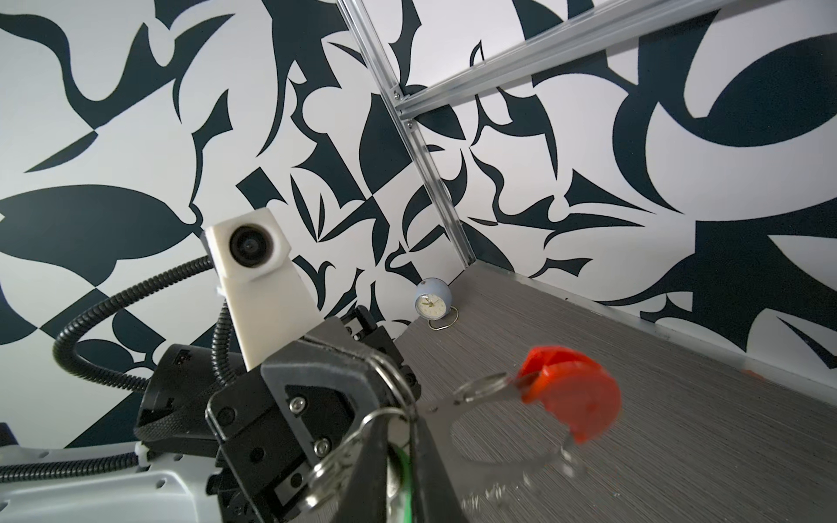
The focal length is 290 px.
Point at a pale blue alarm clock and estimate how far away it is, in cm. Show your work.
Position in the image: (434, 298)
Opposite edges: (416, 310), (451, 297)
Apparent size = √((451 - 416)² + (310 - 297)²) = 37 px
Physical size ≈ 8.5 cm
Distance = focal length × physical size / apparent size = 290 × 8.5 / 37 = 66.6 cm
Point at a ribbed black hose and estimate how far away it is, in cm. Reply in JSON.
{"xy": [83, 467], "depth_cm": 21.9}
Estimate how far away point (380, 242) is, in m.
0.725
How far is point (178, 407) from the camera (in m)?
0.190
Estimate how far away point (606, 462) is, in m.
0.366
